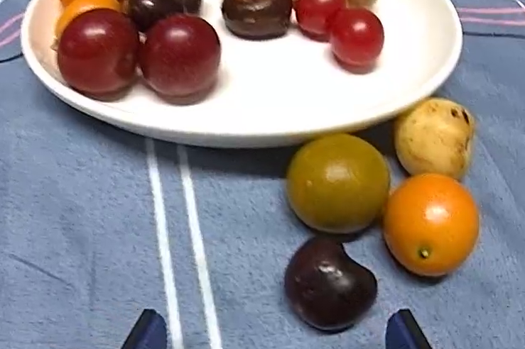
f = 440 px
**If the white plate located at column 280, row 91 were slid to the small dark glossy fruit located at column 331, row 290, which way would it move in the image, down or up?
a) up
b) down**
b

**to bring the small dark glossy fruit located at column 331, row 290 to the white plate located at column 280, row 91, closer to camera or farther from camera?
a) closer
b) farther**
b

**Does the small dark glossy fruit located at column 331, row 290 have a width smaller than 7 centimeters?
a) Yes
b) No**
a

